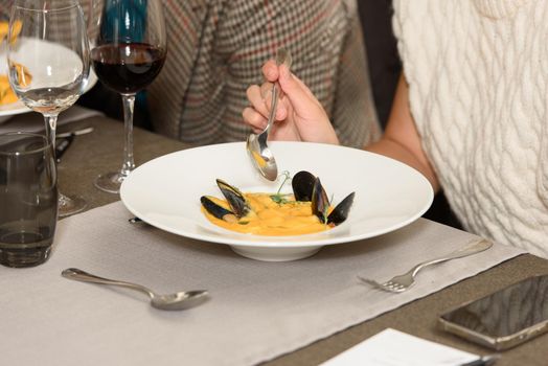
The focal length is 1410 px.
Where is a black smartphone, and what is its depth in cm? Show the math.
Pixel: (502, 315)
Endpoints: (442, 328), (547, 301)
Size in pixels = √((547 − 442)² + (328 − 301)²) = 108 px
Physical size ≈ 9.2 cm
Depth = focal length × physical size ÷ size in pixels = 1410 × 9.2 ÷ 108 = 120.1 cm
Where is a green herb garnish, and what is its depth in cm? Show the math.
Pixel: (278, 195)
Endpoints: (277, 203), (287, 170)
Size in pixels = √((287 − 277)² + (203 − 170)²) = 34 px
Physical size ≈ 3.4 cm
Depth = focal length × physical size ÷ size in pixels = 1410 × 3.4 ÷ 34 = 141.0 cm
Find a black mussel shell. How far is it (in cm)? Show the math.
Pixel: (319, 201)
Endpoints: (317, 178), (322, 222)
Size in pixels = √((322 − 317)² + (222 − 178)²) = 44 px
Physical size ≈ 4.3 cm
Depth = focal length × physical size ÷ size in pixels = 1410 × 4.3 ÷ 44 = 137.8 cm
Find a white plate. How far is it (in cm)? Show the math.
Pixel: (230, 164)
Endpoints: (120, 192), (431, 196)
Size in pixels = √((431 − 120)² + (196 − 192)²) = 311 px
Physical size ≈ 31.4 cm
Depth = focal length × physical size ÷ size in pixels = 1410 × 31.4 ÷ 311 = 142.4 cm
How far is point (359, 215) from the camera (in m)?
1.377
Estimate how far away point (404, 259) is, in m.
1.348
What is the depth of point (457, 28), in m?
1.764
